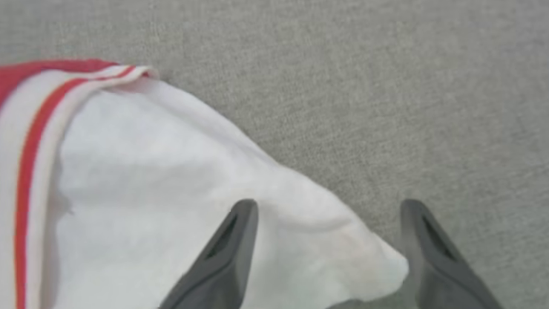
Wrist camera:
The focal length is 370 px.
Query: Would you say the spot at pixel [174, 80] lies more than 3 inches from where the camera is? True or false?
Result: True.
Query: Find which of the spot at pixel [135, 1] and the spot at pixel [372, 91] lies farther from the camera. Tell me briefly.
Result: Farther: the spot at pixel [135, 1]
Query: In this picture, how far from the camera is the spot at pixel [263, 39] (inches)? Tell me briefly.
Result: Depth: 7 inches.
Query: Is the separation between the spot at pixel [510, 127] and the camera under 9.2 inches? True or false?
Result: True.
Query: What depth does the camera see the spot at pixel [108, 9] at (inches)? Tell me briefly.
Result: 8 inches.
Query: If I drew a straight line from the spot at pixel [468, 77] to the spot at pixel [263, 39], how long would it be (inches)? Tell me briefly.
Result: Close to 4 inches.
